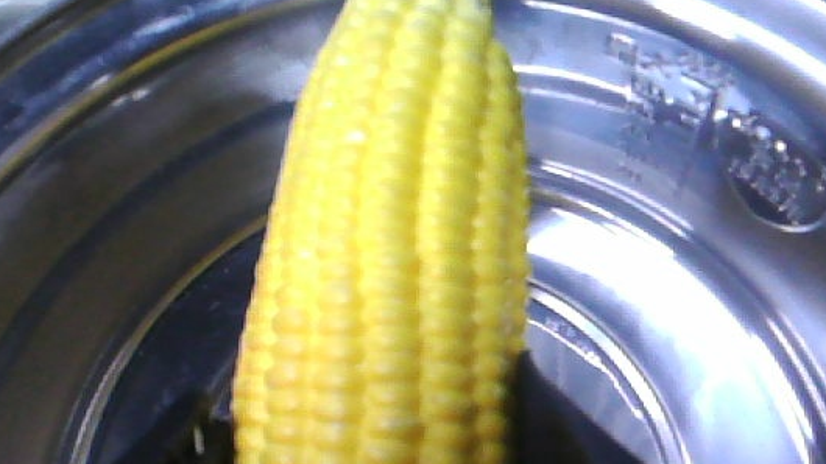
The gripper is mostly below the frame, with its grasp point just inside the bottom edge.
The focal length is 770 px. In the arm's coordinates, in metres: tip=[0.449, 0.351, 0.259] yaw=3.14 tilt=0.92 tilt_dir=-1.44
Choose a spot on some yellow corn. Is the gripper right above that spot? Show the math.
Yellow corn: pixel (388, 301)
Going straight down, the gripper lands at: (372, 444)
Error right in the picture: about 0.008 m
Error up in the picture: about 0.012 m
Picture right, in the arm's axes = (cos(yaw), sin(yaw)) = (cos(3.14), sin(3.14)) = (-1.000, 0.002)
Picture up, in the arm's axes = (-sin(yaw), cos(yaw)) = (-0.002, -1.000)
Move = error right * picture right + error up * picture up = 0.008 * (-1.000, 0.002) + 0.012 * (-0.002, -1.000) = (-0.008, -0.012) m
Target = tip + move = (0.449, 0.351) + (-0.008, -0.012) = (0.441, 0.339) m
Length of the move = sqrt((-0.008)^2 + (-0.012)^2) = 0.014 m
Lined up (within 0.02 m)? 0.014 < 0.02, so yes
